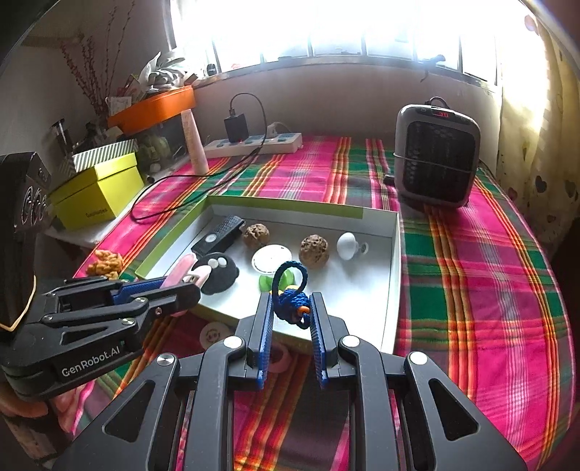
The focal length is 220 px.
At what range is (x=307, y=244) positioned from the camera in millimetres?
202

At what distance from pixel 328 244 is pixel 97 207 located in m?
0.49

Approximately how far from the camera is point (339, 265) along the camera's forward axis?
21.1 centimetres

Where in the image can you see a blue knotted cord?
(290, 299)

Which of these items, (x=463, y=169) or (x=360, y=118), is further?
(x=360, y=118)

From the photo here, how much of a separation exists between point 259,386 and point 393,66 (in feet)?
2.11

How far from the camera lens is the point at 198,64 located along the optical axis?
0.48 meters

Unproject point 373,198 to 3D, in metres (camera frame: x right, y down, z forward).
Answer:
(0.118, -0.062, 0.290)

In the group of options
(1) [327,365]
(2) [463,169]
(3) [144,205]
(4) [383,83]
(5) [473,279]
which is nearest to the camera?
(1) [327,365]

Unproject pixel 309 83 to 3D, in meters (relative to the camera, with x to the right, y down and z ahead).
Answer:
(0.054, -0.417, 0.474)

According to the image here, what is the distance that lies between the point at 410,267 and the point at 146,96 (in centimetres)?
65.5

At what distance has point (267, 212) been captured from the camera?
0.27m

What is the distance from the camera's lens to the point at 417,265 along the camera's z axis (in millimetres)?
198

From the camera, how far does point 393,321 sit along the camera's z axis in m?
0.13

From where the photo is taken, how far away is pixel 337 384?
2.60 inches

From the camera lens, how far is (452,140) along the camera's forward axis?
0.19m

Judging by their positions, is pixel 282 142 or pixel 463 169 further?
pixel 282 142

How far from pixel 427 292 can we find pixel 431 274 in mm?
23
